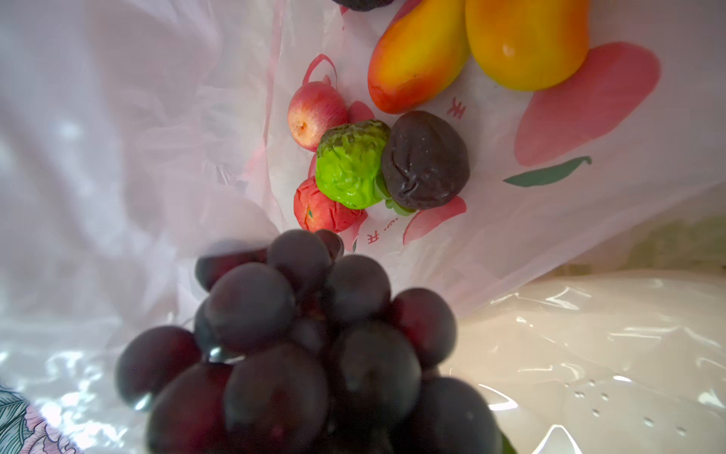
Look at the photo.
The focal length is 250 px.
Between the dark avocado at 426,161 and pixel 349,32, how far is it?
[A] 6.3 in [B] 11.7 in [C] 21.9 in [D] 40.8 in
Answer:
A
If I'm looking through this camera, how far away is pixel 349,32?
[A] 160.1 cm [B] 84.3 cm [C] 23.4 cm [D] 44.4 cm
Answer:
C
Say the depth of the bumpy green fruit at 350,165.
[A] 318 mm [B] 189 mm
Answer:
B
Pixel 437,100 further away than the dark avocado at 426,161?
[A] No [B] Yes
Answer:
B
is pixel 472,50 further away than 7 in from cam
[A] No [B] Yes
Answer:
A
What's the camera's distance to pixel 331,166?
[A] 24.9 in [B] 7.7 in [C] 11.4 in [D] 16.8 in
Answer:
B
